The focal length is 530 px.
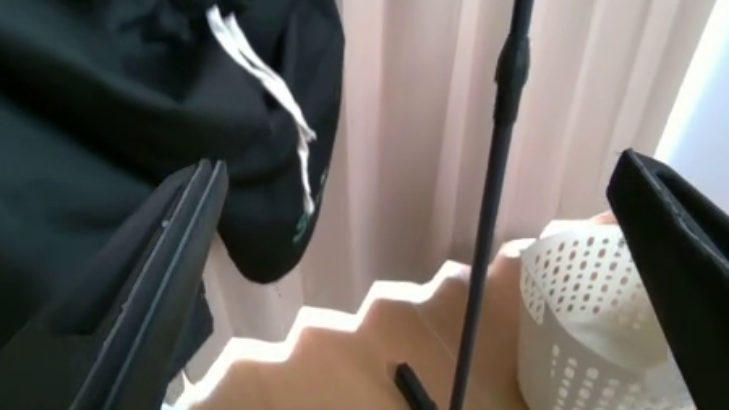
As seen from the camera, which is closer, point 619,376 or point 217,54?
point 217,54

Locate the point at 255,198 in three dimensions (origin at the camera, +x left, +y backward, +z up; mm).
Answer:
(108, -525, 6)

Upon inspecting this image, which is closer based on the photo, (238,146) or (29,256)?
(29,256)

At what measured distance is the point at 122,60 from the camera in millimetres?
353

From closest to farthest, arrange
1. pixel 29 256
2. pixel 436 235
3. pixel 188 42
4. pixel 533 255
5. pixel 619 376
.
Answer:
pixel 29 256 < pixel 188 42 < pixel 619 376 < pixel 533 255 < pixel 436 235

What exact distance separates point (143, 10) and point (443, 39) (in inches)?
29.38

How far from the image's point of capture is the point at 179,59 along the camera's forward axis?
0.405 meters

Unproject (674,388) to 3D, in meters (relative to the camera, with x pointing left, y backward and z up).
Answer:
(-0.505, -0.853, -0.299)

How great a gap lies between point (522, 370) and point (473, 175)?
46.0 centimetres

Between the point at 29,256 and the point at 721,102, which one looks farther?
the point at 721,102

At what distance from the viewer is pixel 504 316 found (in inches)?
53.41

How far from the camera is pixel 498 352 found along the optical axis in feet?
4.155

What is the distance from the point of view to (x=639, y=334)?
1.225 m

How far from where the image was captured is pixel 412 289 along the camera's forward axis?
1.416 metres

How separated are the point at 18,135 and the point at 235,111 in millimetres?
154

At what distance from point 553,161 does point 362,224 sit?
0.542 meters

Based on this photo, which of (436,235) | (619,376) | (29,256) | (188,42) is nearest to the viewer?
(29,256)

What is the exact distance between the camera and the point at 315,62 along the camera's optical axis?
0.599 metres

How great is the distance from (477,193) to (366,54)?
19.60 inches

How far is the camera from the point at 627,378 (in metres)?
0.863

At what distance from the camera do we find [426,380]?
1.206 meters

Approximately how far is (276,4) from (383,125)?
0.603m

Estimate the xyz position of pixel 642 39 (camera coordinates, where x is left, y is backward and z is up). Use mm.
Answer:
(-660, -1240, 394)
